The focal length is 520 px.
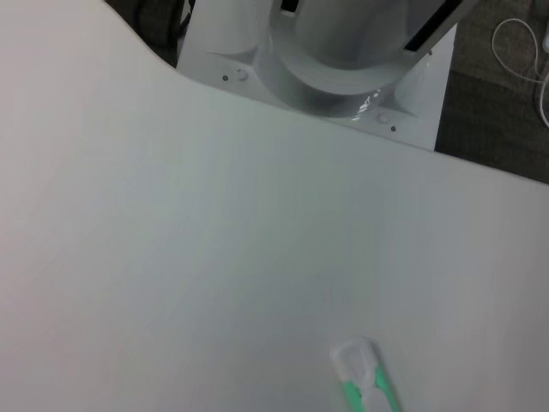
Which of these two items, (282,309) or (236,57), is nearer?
(282,309)

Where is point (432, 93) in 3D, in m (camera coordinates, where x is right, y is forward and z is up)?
(0.229, 0.788, 0.173)

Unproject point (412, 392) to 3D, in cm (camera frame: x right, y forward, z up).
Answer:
(5.1, 20.1, -7.1)

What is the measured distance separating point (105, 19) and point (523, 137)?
1.060 meters

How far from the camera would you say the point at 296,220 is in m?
0.206

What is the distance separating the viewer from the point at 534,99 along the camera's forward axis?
111.4 centimetres

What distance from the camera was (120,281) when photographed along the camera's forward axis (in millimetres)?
191

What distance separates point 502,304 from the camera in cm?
21.4

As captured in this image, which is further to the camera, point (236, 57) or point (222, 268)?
point (236, 57)

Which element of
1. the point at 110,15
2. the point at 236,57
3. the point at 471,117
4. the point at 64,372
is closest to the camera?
the point at 64,372

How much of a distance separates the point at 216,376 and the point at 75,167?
0.093 meters

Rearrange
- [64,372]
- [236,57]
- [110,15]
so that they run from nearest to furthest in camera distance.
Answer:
[64,372], [110,15], [236,57]

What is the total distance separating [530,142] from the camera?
109.5 cm

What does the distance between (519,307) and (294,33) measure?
0.487 meters

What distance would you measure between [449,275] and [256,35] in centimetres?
58.6

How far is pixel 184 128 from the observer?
0.204 metres

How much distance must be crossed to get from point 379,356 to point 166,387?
8.1cm

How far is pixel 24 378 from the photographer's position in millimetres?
180

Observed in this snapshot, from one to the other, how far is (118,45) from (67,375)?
0.408 ft

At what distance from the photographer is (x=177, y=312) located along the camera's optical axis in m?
0.192

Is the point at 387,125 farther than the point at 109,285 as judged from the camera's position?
Yes

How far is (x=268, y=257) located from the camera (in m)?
0.201

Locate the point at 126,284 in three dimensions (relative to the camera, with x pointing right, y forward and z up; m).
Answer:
(-0.056, 0.191, -0.028)
